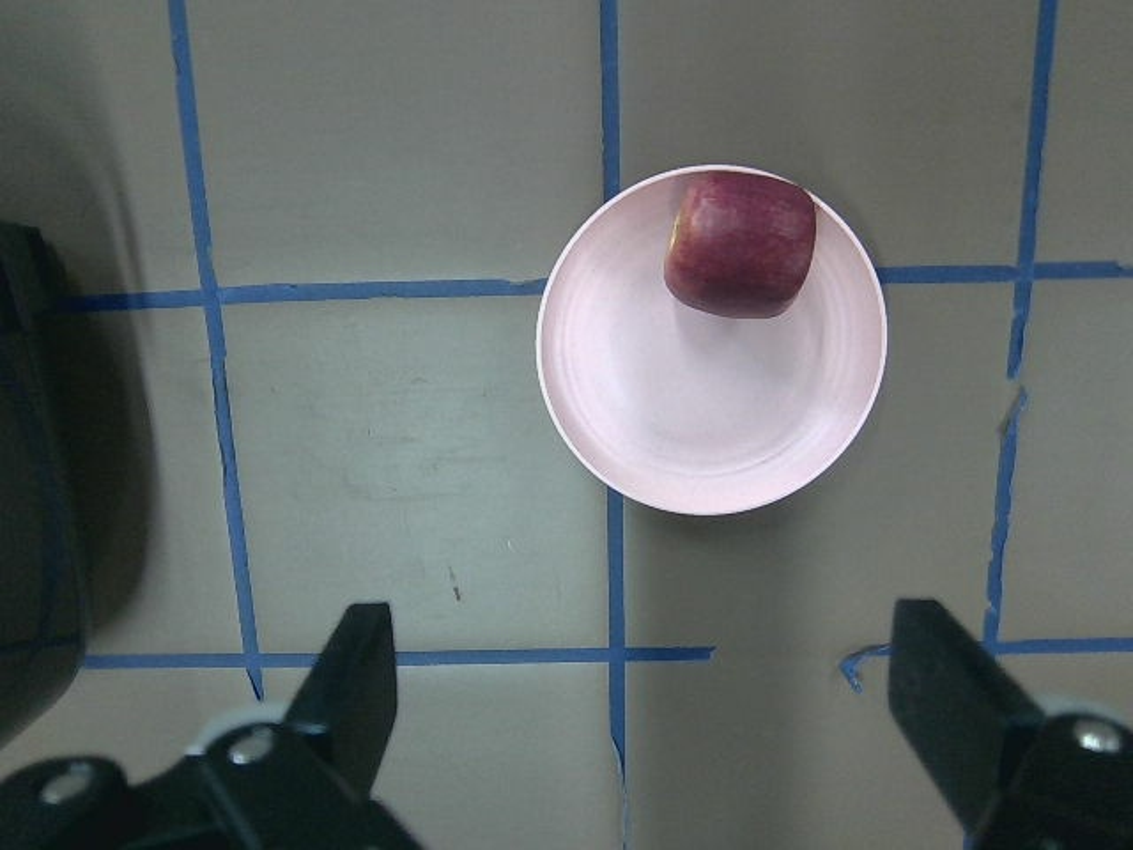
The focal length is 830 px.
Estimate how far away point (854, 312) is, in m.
0.47
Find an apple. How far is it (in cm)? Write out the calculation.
Pixel: (740, 247)
Edge pixels: (722, 314), (761, 176)
Apparent span = √((761 - 722)² + (314 - 176)²) = 143 px
Actual span ≈ 7.0 cm
Distance = focal length · actual span / apparent span = 830 · 7.0 / 143 = 40.6 cm
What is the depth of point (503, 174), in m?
0.48
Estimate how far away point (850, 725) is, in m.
0.55
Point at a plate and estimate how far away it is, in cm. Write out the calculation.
Pixel: (698, 411)
Edge pixels: (589, 219), (832, 462)
Apparent span = √((832 - 589)² + (462 - 219)²) = 344 px
Actual span ≈ 19.7 cm
Distance = focal length · actual span / apparent span = 830 · 19.7 / 344 = 47.5 cm
